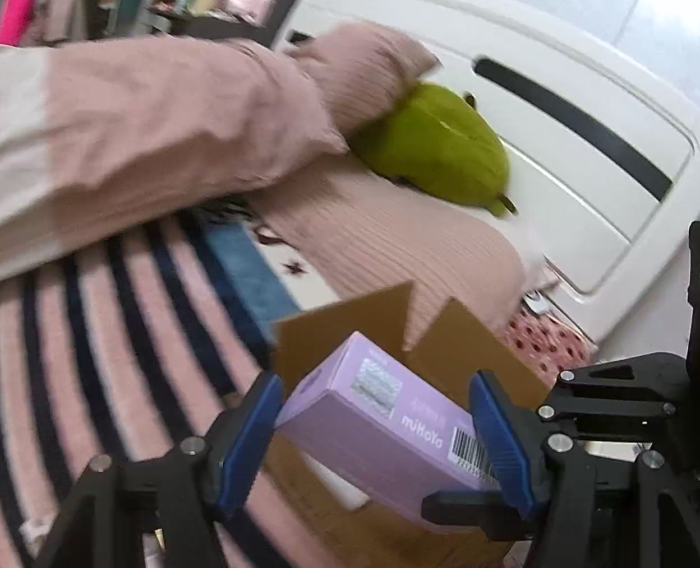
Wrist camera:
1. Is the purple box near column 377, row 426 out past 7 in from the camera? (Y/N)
N
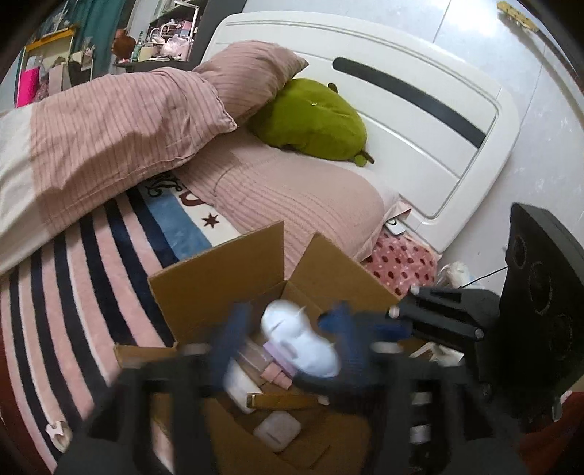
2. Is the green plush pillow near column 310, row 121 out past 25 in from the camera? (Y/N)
N
